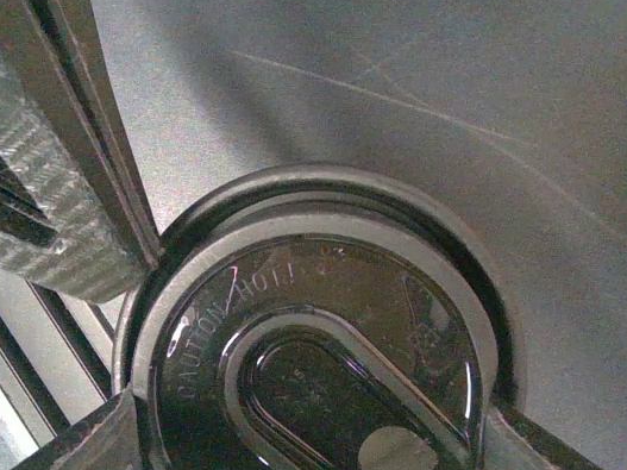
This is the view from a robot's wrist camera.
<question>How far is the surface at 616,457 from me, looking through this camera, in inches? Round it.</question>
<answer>Approximately 7 in.</answer>
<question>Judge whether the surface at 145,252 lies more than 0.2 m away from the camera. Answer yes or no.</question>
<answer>No.</answer>
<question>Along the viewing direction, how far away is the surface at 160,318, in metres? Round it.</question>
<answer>Approximately 0.08 m.</answer>
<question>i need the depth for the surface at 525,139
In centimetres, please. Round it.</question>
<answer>Approximately 19 cm.</answer>
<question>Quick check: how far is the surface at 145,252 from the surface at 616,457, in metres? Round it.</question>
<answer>Approximately 0.20 m.</answer>
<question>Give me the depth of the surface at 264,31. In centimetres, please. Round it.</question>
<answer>Approximately 19 cm.</answer>
